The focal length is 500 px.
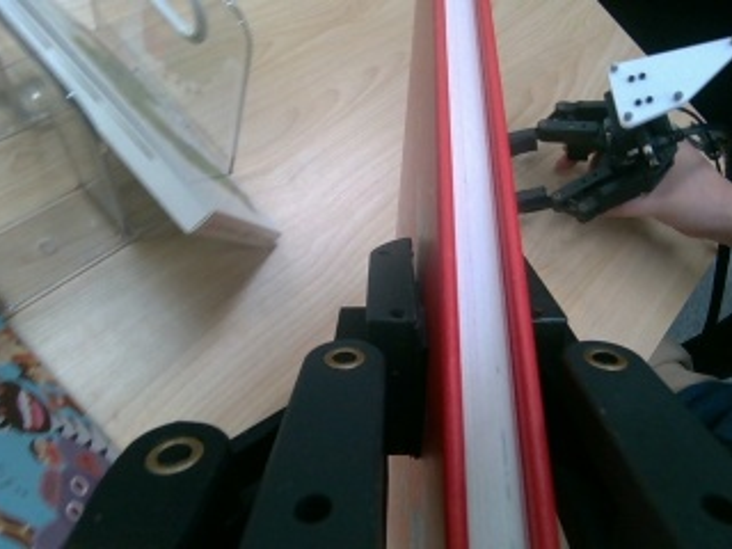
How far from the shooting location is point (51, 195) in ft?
1.052

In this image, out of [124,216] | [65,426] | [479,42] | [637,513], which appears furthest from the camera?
[124,216]

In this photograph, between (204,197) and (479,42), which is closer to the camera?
(479,42)

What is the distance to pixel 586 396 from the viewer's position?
64mm

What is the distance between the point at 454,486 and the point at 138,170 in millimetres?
203

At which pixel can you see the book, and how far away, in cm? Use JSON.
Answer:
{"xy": [476, 229], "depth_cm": 8.1}

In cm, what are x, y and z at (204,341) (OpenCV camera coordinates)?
(-10.1, 4.3, 31.9)

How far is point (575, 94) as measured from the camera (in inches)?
20.06

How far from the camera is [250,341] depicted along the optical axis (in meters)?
0.328

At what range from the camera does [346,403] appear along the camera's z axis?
6.4cm

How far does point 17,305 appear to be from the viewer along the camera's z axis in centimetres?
29.5

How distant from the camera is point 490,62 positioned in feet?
0.324

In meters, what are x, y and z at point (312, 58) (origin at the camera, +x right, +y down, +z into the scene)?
(-0.045, -0.182, 0.420)

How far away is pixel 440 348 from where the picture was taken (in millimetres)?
73

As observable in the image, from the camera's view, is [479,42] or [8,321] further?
[8,321]

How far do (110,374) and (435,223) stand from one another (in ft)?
0.903

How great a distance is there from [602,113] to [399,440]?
1.287 ft

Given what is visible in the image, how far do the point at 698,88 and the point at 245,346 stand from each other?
345mm
